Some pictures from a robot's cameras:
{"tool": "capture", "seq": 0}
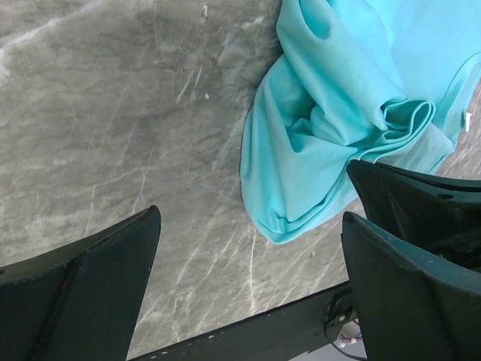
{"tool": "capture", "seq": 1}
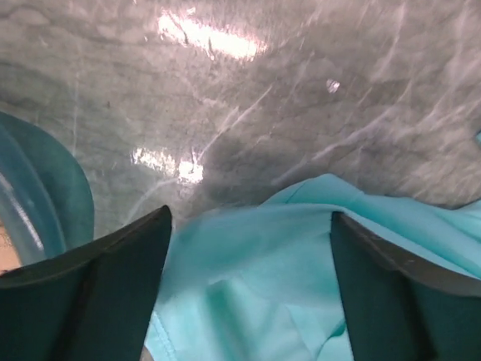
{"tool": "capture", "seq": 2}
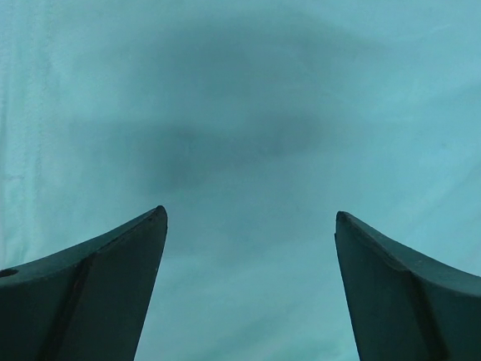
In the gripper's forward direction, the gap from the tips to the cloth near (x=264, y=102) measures 8.2cm.
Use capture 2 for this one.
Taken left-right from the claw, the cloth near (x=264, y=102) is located 0.6cm to the right.
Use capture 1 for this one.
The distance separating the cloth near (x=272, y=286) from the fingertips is 6.7cm.
